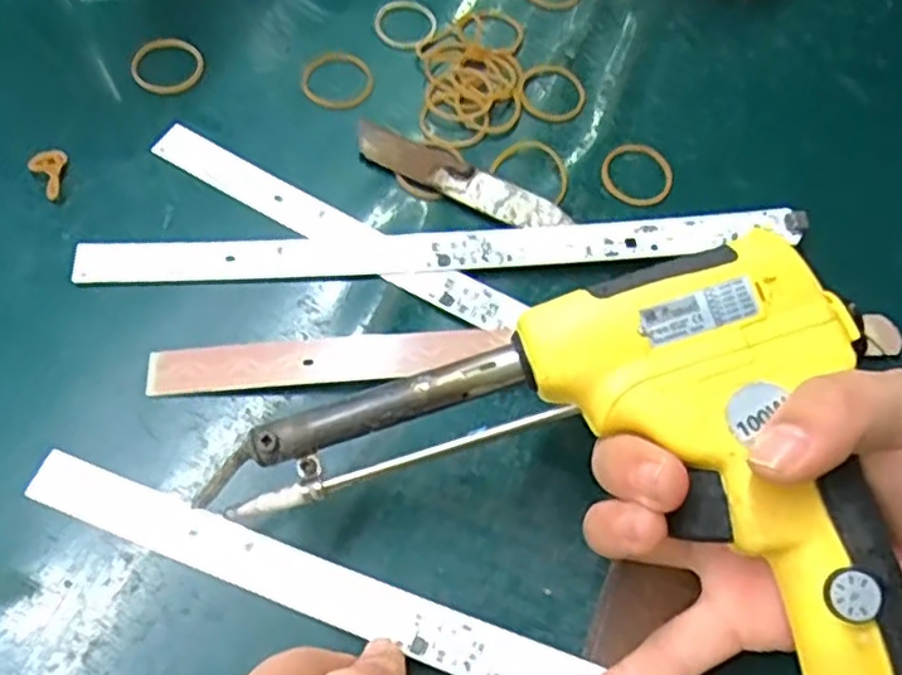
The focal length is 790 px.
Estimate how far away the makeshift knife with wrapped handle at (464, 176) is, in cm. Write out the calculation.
Endpoints: (359, 144), (572, 223)
True size ≈ 9.6 cm
Apparent size = √((572 - 359)² + (223 - 144)²) = 227 px
Distance = focal length · true size / apparent size = 790 · 9.6 / 227 = 33.4 cm
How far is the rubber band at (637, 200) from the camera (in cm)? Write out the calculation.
Endpoints: (599, 175), (674, 175)
True size ≈ 3.2 cm
Apparent size = 674 - 599 = 75 px
Distance = focal length · true size / apparent size = 790 · 3.2 / 75 = 33.7 cm
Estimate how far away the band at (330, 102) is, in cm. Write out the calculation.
Endpoints: (299, 81), (374, 81)
True size ≈ 3.4 cm
Apparent size = 374 - 299 = 75 px
Distance = focal length · true size / apparent size = 790 · 3.4 / 75 = 35.8 cm
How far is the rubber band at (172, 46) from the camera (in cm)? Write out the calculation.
Endpoints: (130, 66), (205, 66)
True size ≈ 3.4 cm
Apparent size = 205 - 130 = 75 px
Distance = focal length · true size / apparent size = 790 · 3.4 / 75 = 35.8 cm
